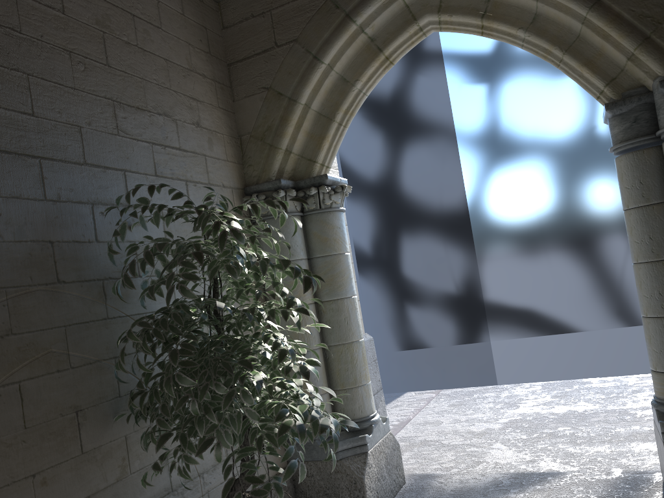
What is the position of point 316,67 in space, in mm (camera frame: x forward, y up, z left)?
(2770, 1003, 73)

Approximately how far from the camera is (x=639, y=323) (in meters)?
3.93

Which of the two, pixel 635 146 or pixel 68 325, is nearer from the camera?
pixel 68 325

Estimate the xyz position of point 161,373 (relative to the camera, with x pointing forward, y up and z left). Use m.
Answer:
(1.65, -0.28, 0.49)

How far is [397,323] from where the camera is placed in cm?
462

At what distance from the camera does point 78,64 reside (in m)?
2.04

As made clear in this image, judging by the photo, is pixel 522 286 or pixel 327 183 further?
pixel 522 286

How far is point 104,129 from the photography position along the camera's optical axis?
211 centimetres

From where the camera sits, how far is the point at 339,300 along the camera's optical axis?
9.69 feet

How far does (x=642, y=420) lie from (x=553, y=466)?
3.14 feet

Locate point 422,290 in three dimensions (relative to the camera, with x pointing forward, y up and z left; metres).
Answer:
(4.52, -0.11, -0.71)

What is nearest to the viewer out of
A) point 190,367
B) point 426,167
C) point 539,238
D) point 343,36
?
point 190,367

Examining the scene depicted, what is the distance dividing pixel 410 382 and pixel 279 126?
22.2 feet

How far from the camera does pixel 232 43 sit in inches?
116

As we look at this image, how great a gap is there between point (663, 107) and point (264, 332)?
1.76m

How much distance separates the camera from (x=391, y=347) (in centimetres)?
465

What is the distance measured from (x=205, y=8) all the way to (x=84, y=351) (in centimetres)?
187

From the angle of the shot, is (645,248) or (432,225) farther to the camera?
(432,225)

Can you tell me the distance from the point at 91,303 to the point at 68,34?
0.95 meters

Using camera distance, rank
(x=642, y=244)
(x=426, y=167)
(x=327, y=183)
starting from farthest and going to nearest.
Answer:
(x=426, y=167) > (x=327, y=183) > (x=642, y=244)

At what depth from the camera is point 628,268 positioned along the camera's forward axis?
394 cm

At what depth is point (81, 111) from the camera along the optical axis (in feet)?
6.63

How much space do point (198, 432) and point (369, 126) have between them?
346cm
